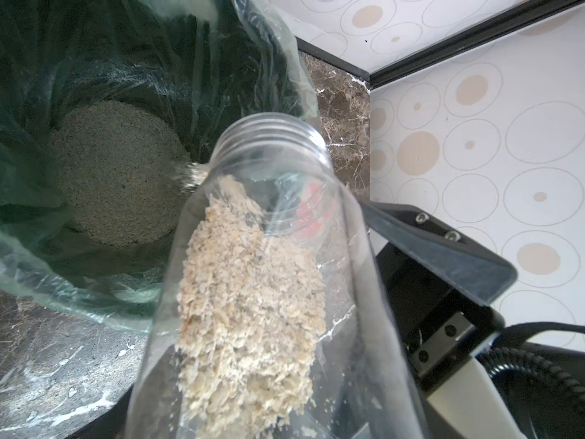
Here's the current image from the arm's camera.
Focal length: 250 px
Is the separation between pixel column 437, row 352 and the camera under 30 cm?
Yep.
